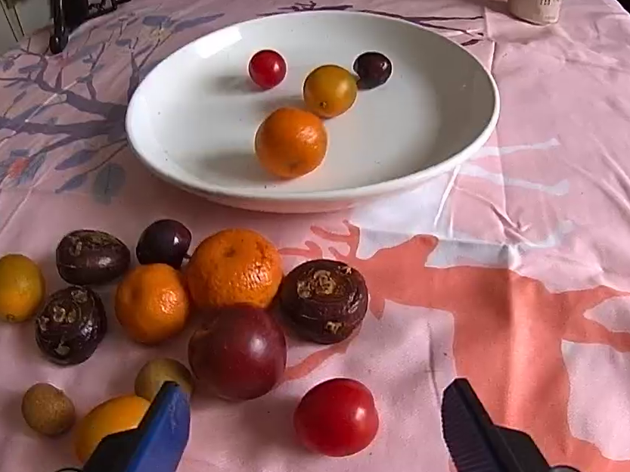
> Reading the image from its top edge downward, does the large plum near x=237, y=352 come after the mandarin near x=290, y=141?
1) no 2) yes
2) yes
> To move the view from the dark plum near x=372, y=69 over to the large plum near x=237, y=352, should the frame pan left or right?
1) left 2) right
1) left
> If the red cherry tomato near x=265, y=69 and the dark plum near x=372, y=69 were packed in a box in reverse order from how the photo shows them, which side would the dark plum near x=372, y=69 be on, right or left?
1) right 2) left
2) left
